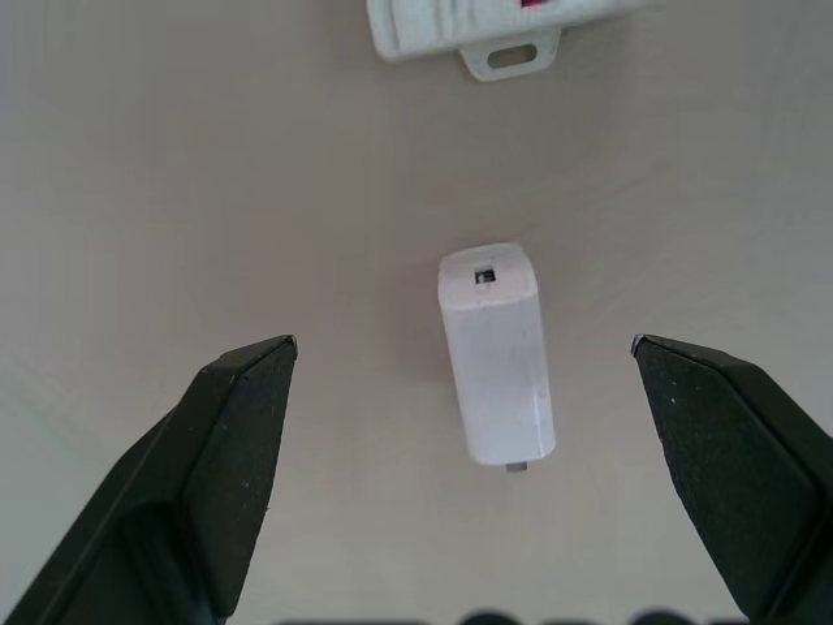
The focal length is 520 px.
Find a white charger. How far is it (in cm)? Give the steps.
Position in the image: (490, 305)
Endpoints: (453, 367), (545, 349)
Apparent span = sqrt((545 - 453)^2 + (367 - 349)^2) = 94 px
Real span ≈ 2.3 cm
Distance from the camera = focal length * real span / apparent span = 520 * 2.3 / 94 = 12.7 cm
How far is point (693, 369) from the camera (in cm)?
8.2
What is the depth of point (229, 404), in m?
0.069
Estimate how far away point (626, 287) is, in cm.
14.2
